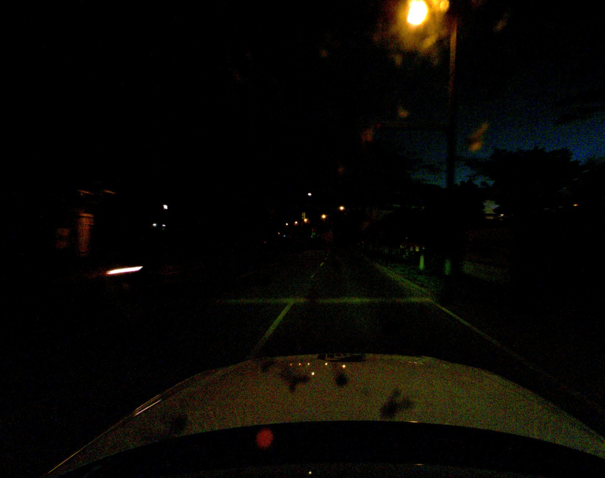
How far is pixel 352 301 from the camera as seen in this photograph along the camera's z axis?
7251 millimetres

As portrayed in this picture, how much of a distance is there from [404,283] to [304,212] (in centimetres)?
4101

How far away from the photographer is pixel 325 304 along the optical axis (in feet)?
23.7

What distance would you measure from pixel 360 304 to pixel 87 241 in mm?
13809

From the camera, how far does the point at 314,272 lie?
14587mm

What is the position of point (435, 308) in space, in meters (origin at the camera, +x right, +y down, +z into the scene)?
(3.02, 1.54, 6.36)

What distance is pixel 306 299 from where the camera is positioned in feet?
25.7

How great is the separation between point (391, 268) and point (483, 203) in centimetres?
3102

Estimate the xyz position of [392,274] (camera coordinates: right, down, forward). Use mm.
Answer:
(4082, 1587, 12908)

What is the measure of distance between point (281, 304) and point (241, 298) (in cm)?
141

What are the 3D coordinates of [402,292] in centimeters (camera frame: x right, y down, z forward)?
(298, 155, 839)

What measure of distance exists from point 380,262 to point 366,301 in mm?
11877

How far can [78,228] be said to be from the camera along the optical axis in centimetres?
1522

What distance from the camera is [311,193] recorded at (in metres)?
41.5

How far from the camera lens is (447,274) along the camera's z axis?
10.8m

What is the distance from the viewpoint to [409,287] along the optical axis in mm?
9252

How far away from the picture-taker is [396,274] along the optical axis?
1258 centimetres

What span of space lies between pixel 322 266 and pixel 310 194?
25.7m
